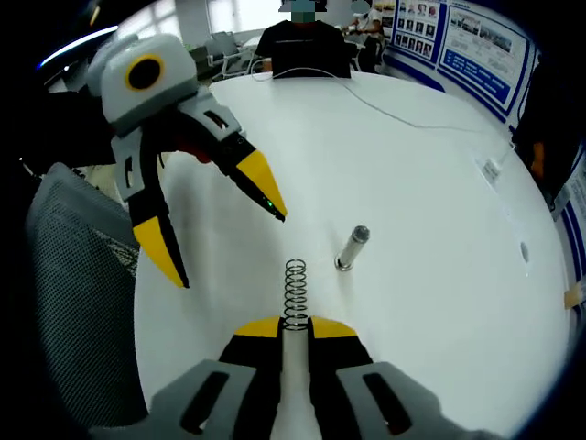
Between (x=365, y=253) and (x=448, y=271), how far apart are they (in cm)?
10.2

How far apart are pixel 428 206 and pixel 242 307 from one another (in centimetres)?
23.2

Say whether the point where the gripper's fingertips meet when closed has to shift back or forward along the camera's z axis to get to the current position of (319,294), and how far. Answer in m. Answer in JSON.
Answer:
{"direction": "forward", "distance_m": 0.029}

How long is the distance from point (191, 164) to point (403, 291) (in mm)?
306

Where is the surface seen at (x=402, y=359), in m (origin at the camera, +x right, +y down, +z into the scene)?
(0.092, 0.116, 0.120)

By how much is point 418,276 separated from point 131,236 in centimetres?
33.4

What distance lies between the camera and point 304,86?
377mm

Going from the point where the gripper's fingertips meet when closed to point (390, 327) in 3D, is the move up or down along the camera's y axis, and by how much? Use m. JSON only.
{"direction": "down", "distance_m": 0.025}

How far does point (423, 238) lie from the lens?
176mm

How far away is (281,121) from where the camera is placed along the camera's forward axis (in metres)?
0.286

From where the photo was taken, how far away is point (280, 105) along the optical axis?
31.9 centimetres

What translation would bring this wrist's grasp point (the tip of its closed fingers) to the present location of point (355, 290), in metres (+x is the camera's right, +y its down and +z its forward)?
(0.047, -0.007, 0.030)

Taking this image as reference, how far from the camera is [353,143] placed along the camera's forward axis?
252 mm

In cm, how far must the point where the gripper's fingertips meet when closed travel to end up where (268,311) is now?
3.6

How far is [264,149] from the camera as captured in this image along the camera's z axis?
0.247m

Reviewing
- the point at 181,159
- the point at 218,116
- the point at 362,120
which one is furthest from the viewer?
the point at 362,120

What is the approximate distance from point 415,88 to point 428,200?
22.43 inches

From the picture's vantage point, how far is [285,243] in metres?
0.178

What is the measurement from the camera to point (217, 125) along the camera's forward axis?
0.393 feet

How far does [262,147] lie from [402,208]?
0.650 feet

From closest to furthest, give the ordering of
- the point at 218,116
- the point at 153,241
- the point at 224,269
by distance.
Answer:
the point at 153,241 → the point at 218,116 → the point at 224,269

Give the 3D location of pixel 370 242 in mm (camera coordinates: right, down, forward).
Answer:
(71, 15, 177)

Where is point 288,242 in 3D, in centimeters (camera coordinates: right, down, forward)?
(-0.7, 1.5, 17.9)

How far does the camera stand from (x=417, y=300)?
5.74 inches

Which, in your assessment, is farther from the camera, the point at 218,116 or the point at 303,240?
the point at 303,240

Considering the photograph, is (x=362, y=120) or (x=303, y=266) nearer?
(x=303, y=266)
